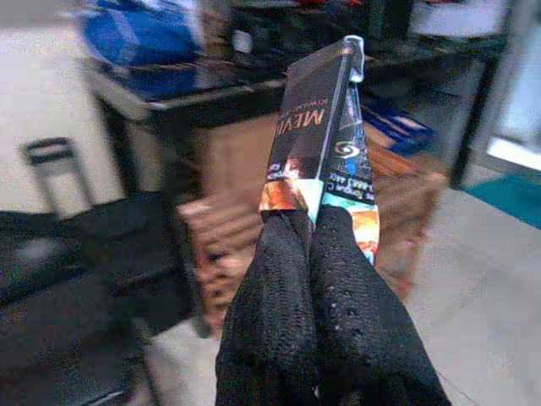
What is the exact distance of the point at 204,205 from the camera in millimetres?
788

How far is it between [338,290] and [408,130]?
116.6cm

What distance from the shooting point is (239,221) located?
73.7 cm

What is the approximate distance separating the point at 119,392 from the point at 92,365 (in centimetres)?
6.5

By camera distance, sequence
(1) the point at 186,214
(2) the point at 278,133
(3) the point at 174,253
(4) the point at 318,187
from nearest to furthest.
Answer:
1. (4) the point at 318,187
2. (2) the point at 278,133
3. (1) the point at 186,214
4. (3) the point at 174,253

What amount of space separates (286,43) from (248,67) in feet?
0.686

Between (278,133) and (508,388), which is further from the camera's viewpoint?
(508,388)

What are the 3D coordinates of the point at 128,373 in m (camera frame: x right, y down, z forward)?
(-0.231, 0.274, 0.548)

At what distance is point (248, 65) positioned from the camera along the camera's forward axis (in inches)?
34.91

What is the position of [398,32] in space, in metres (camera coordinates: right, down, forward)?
(0.364, -0.492, 0.982)

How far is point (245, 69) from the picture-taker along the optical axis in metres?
0.891

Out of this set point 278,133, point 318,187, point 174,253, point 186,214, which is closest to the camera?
point 318,187

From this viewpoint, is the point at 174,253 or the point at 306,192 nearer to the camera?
the point at 306,192

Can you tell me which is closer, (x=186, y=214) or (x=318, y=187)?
(x=318, y=187)

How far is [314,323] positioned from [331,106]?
2.60 inches

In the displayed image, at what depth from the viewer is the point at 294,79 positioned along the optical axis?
0.131 metres

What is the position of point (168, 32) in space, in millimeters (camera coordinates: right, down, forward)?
(-292, -479, 958)

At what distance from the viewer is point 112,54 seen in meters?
0.908

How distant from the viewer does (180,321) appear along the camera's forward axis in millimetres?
1038

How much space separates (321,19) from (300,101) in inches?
40.32

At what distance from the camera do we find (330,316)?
0.060 m

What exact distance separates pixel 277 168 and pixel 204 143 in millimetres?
729

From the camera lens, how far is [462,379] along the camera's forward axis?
0.883m
